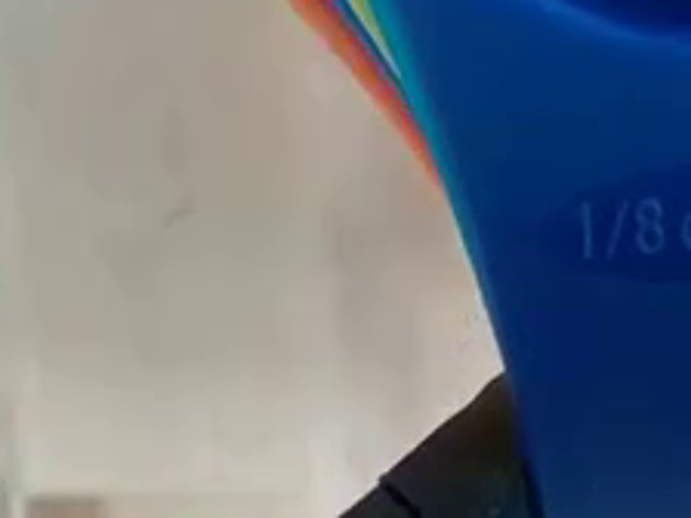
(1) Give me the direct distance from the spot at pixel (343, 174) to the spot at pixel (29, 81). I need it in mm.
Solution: I'd say 46 mm.
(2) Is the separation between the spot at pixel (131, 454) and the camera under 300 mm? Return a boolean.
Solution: true
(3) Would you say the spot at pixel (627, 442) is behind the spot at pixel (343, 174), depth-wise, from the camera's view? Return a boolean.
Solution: false
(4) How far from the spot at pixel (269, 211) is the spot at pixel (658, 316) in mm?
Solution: Looks like 92 mm.
